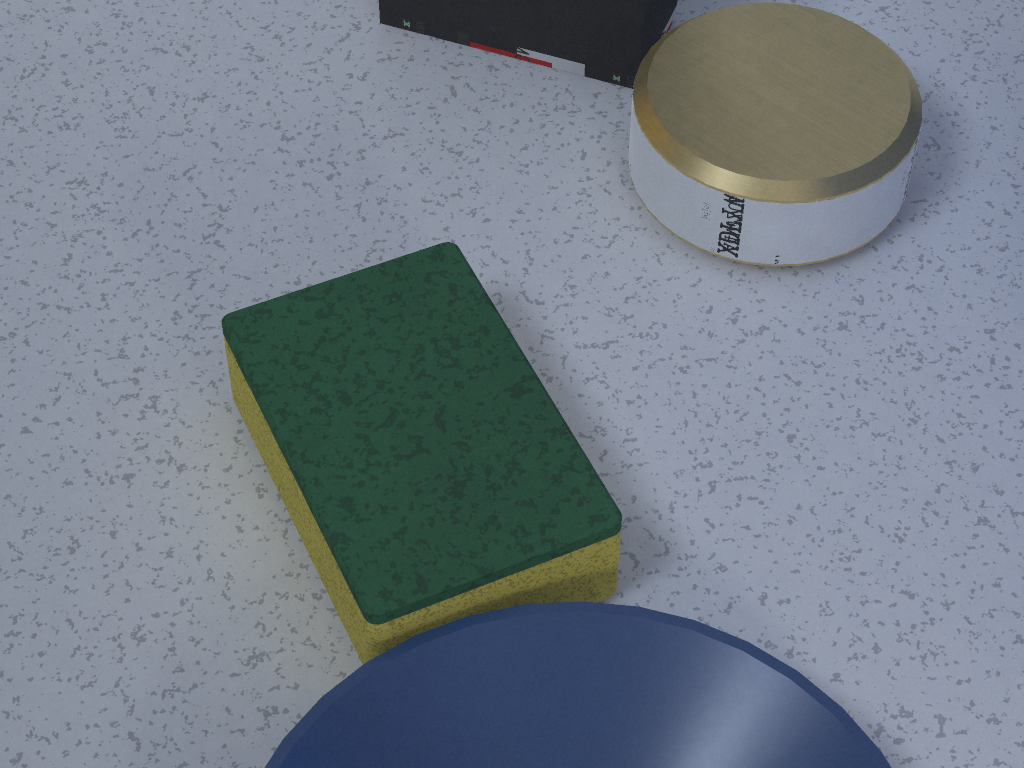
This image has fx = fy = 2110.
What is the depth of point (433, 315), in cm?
56.2
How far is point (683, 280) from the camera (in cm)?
61.7
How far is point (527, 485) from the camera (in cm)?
52.6
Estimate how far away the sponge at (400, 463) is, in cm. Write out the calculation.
Physical size ≈ 7.4 cm
Opposite edges: (291, 517), (547, 392)
Apparent size = sqrt((547 - 291)^2 + (517 - 392)^2) = 285 px
Depth = focal length * physical size / apparent size = 2110 * 7.4 / 285 = 54.8 cm
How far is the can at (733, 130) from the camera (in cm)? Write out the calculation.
Physical size ≈ 8.3 cm
Opposite edges: (631, 121), (916, 147)
Apparent size = sqrt((916 - 631)^2 + (147 - 121)^2) = 286 px
Depth = focal length * physical size / apparent size = 2110 * 8.3 / 286 = 61.2 cm
